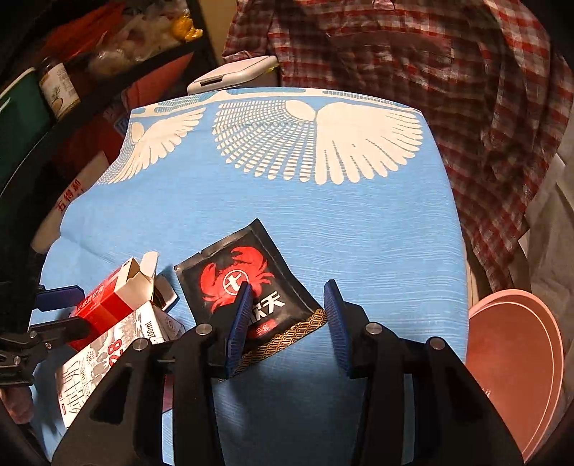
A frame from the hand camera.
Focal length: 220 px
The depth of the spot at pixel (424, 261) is 11 centimeters.
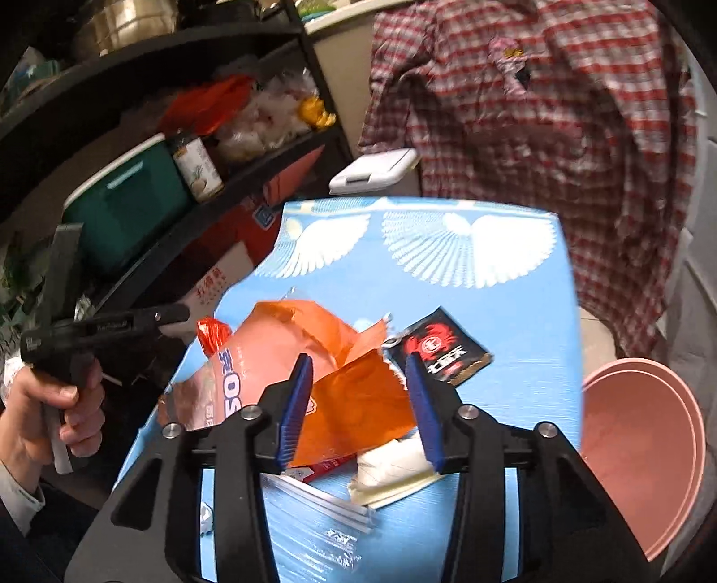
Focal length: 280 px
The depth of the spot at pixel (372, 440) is 14 centimeters.
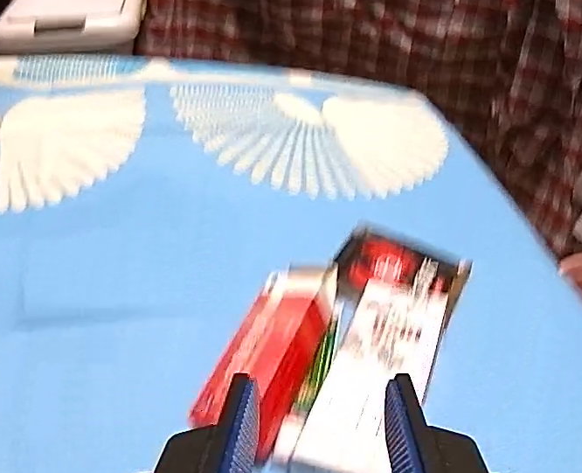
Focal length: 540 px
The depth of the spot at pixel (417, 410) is 10 centimeters.
